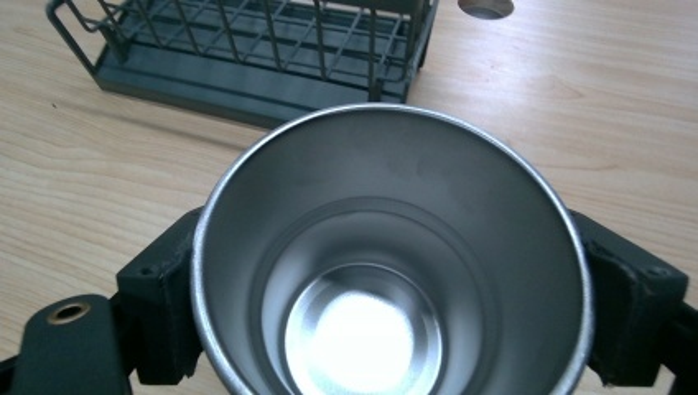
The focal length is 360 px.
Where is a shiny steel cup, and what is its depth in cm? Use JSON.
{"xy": [390, 275], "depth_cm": 12.0}
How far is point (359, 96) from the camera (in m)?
0.232
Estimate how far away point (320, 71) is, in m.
0.238
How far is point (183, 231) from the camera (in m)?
0.078
